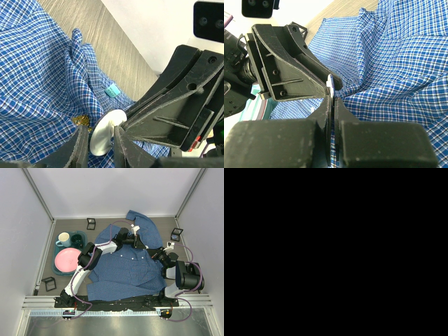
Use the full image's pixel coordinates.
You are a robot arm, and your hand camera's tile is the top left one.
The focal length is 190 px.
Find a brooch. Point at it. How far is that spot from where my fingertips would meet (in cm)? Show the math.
Where the fingertips would meet: at (100, 129), depth ~ 14.9 cm
Brooch: at (106, 126), depth ~ 14.8 cm
Forward = object depth - fingertip depth = 14.8 - 14.9 = -0.1 cm
Right of the fingertips ~ 0.5 cm
Down from the fingertips ~ -0.2 cm
Distance = sqrt(forward**2 + right**2 + down**2) = sqrt((-0.1)**2 + 0.5**2 + (-0.2)**2) = 0.5 cm
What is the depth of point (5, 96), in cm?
18.4
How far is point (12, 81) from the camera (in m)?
0.192
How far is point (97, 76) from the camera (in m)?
0.291
